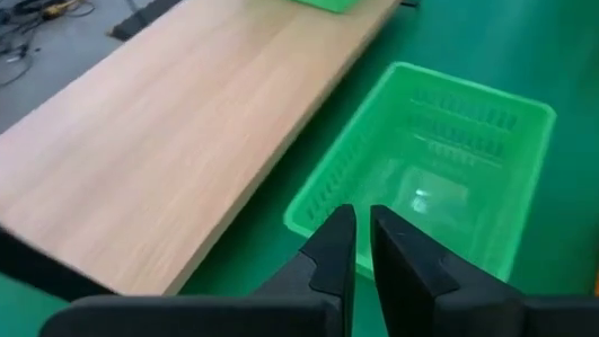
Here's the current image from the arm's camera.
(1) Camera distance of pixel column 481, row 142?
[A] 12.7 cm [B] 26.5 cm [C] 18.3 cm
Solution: B
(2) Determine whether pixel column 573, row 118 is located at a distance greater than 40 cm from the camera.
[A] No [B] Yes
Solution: A
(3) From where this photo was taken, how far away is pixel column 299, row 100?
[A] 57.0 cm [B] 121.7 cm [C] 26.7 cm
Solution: C
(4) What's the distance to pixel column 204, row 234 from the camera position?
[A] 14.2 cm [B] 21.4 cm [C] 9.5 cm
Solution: B
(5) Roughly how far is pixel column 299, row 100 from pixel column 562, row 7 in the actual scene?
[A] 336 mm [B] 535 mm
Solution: A
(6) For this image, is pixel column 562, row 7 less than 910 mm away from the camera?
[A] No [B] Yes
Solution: B
